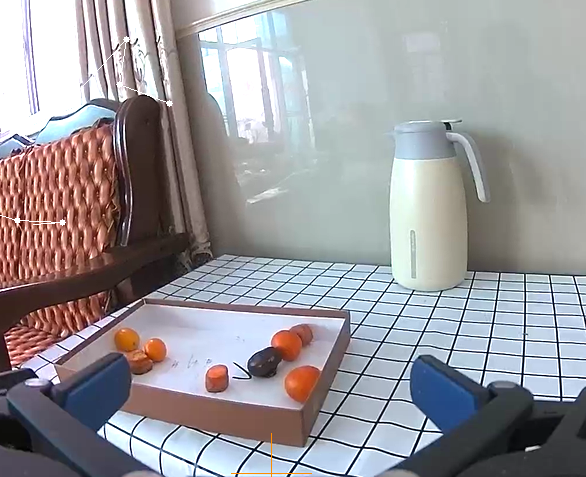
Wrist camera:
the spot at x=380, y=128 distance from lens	0.806 m
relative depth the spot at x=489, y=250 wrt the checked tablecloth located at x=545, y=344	0.273 m
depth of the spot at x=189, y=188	1.013 m
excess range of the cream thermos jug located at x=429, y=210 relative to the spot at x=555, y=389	0.267 m
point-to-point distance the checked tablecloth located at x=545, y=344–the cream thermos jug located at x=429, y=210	0.275 m
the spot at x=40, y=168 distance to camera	1.087 m
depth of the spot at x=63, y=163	1.016 m
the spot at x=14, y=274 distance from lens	1.147 m
